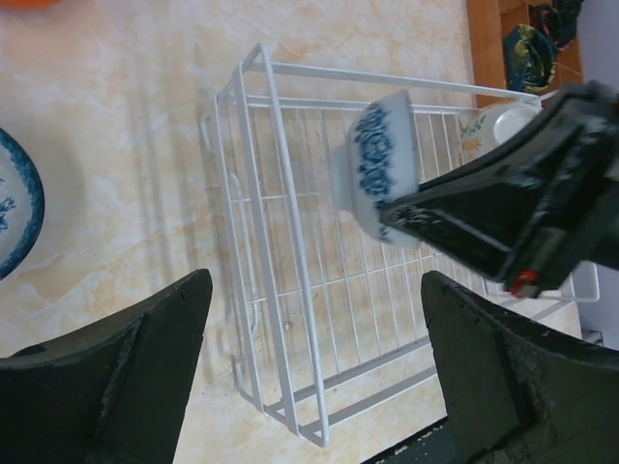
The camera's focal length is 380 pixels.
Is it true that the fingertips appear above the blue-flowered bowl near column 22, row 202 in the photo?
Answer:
No
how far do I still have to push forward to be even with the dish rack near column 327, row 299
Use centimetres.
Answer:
Around 12.3 cm
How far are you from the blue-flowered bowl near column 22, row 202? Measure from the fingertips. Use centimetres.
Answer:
Around 22.9 cm
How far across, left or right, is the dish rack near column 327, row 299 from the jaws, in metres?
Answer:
0.012 m to the right
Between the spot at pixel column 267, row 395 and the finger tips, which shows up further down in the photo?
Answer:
The spot at pixel column 267, row 395
